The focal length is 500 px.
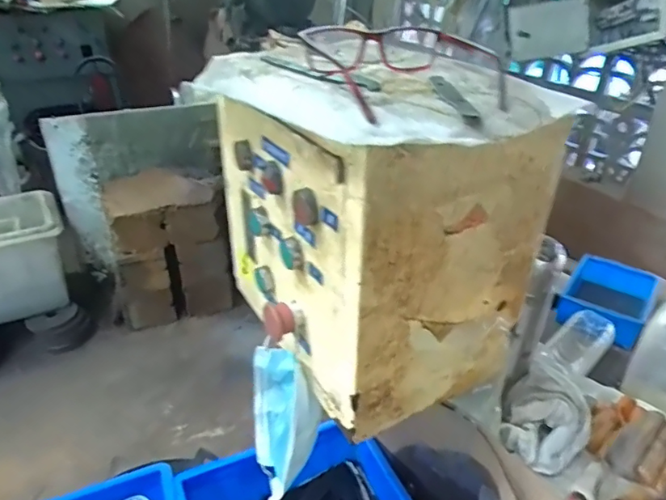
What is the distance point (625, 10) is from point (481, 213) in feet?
7.888

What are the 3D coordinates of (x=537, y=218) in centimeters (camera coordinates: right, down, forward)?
(17.9, -2.8, 44.0)

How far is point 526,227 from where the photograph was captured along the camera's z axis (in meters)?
0.438

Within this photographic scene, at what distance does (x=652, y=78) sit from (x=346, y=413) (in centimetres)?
248.0

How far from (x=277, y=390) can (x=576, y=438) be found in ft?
1.103

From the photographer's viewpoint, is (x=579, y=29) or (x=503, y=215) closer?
(x=503, y=215)

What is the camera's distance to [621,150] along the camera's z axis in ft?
8.301

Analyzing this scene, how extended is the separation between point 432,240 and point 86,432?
167.2 cm

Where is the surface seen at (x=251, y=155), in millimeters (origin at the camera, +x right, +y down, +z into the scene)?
(-79, -92, 489)

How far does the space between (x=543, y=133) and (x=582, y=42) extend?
2.299 meters

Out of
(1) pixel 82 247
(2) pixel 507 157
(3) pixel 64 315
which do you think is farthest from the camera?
(1) pixel 82 247

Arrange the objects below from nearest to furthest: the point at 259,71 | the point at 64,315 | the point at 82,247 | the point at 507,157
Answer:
1. the point at 507,157
2. the point at 259,71
3. the point at 64,315
4. the point at 82,247

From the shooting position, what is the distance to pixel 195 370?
1855 mm

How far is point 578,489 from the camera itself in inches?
19.51

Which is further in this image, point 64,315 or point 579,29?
point 579,29

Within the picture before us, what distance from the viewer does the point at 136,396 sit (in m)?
1.779

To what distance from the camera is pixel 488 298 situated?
461 mm

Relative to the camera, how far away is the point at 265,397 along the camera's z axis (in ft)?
1.875

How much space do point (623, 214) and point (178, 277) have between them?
2.148 m

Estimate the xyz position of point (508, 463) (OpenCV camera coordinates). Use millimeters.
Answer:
(184, 223, 527)

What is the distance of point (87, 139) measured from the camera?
2116mm

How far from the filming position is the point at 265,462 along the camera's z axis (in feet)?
1.920

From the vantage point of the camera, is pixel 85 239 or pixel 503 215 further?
pixel 85 239
